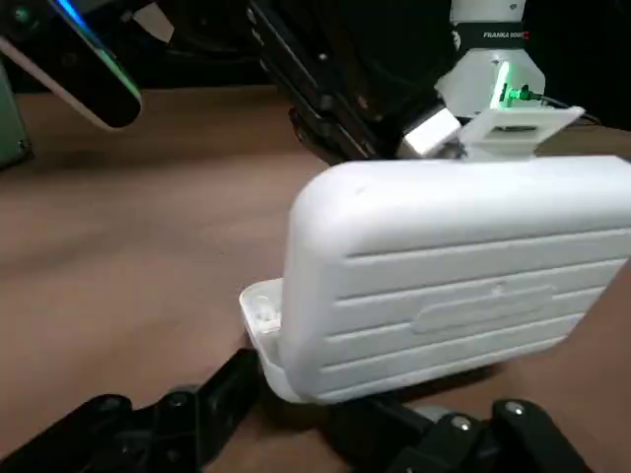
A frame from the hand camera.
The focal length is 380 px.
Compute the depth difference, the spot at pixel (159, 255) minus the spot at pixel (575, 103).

about -395 mm

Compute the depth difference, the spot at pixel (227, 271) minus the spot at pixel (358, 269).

about 154 mm

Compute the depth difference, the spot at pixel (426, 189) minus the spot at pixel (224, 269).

about -154 mm

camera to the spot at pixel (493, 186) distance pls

about 87 mm

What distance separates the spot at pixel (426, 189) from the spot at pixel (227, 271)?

about 174 mm

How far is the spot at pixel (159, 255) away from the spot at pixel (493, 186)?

about 220 mm

